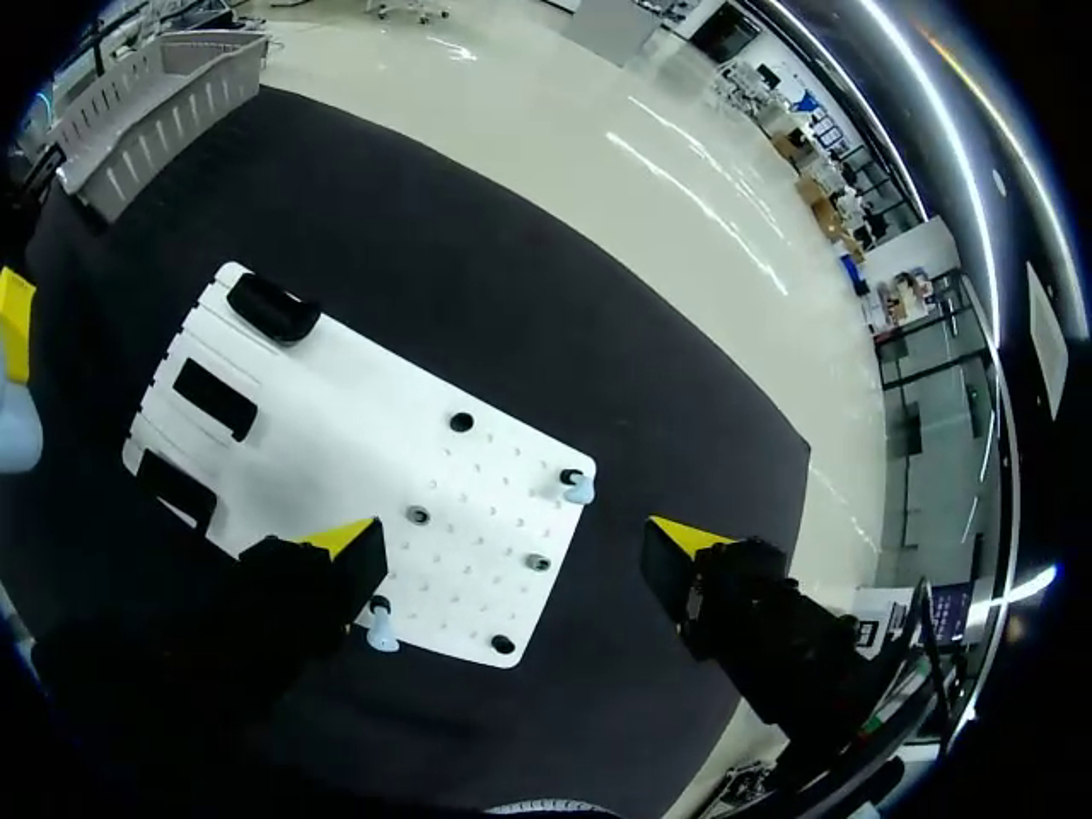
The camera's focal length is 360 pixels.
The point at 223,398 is 0.9 inches above the table.
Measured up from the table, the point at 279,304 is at 1.1 inches.
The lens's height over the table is 8.5 inches.
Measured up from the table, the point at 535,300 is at 0.0 inches.
